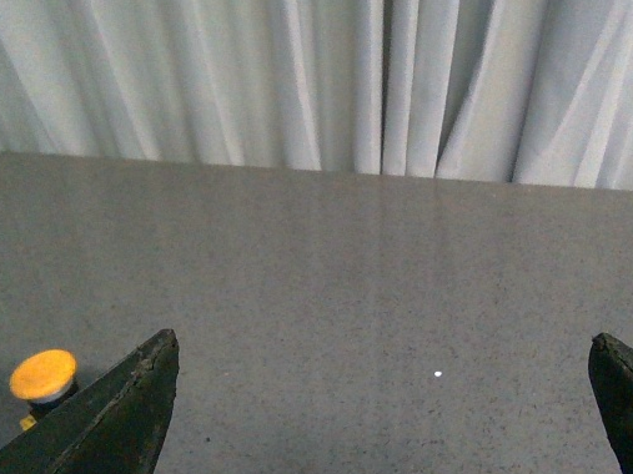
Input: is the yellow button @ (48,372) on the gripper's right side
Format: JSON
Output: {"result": false}
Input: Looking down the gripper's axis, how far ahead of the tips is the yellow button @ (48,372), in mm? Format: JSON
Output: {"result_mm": 151}
